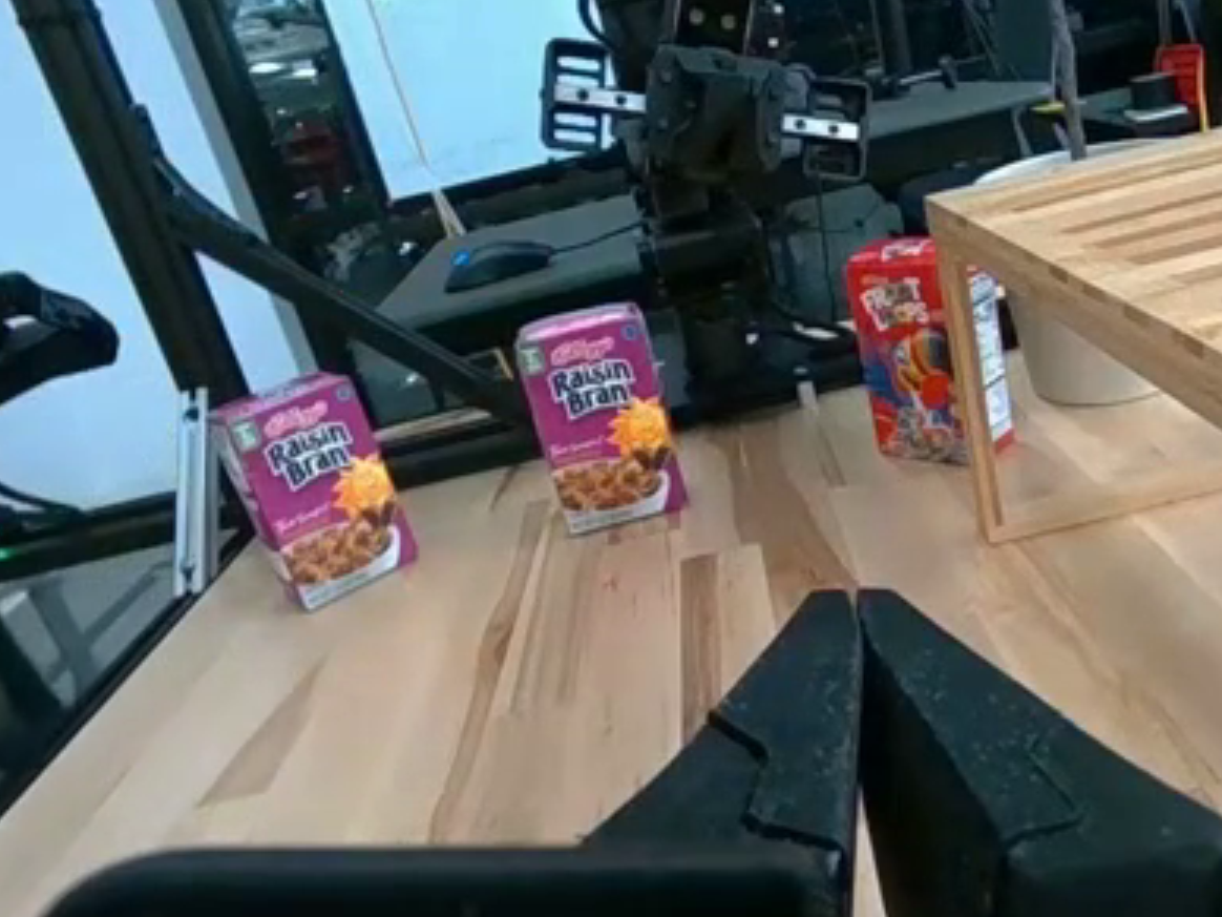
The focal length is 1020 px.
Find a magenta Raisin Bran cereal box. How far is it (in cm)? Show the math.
Location: (581, 348)
Edge pixels: (574, 314), (626, 519)
Size in pixels = √((626 − 574)² + (519 − 314)²) = 211 px
Actual size ≈ 12.8 cm
Distance = focal length × actual size ÷ size in pixels = 1020 × 12.8 ÷ 211 = 61.9 cm
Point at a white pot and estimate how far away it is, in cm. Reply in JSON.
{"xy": [1078, 376], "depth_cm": 63.2}
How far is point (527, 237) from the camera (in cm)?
148.0
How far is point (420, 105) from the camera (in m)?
3.751
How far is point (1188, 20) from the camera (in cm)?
318.6
